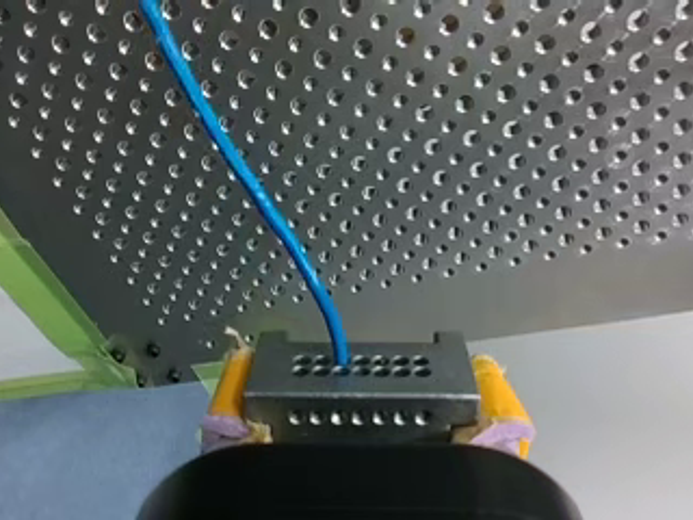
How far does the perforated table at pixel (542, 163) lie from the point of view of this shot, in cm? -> 34.1
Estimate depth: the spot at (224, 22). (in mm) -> 305
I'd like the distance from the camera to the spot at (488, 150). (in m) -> 0.341
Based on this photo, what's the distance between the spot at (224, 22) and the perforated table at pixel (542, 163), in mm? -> 173
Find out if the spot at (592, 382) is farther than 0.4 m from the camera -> Yes
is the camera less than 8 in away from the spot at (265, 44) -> No
